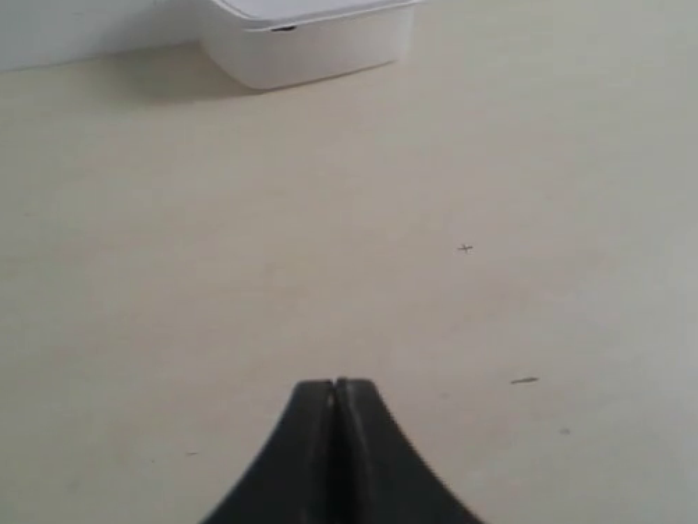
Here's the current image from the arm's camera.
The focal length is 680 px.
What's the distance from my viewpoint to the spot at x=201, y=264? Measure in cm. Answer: 40.5 centimeters
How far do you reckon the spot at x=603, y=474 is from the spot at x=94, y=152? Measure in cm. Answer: 39.2 centimeters
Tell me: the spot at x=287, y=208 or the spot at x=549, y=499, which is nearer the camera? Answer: The spot at x=549, y=499
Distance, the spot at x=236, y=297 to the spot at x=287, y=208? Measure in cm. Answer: 9.1 centimeters
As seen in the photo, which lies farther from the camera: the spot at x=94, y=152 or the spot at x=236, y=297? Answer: The spot at x=94, y=152
